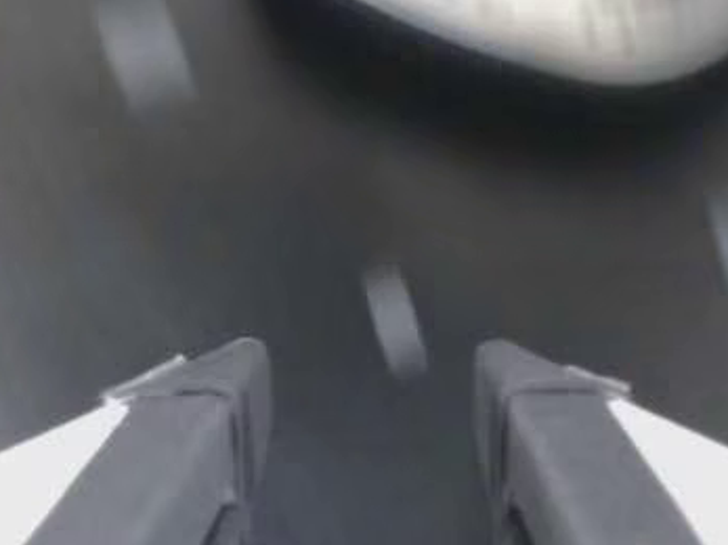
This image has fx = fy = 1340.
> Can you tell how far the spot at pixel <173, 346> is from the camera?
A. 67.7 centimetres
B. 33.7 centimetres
B.
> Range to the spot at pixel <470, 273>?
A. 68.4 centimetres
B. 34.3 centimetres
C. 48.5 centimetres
B.
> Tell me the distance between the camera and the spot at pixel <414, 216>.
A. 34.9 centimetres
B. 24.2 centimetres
A.
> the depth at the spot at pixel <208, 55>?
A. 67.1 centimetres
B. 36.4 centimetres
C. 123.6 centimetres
B.
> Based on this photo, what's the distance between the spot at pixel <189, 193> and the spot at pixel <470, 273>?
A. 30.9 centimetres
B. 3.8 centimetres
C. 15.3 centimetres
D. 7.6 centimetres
D.
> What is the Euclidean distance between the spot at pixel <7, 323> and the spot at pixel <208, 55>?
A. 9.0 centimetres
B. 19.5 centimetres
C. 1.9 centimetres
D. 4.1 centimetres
A.
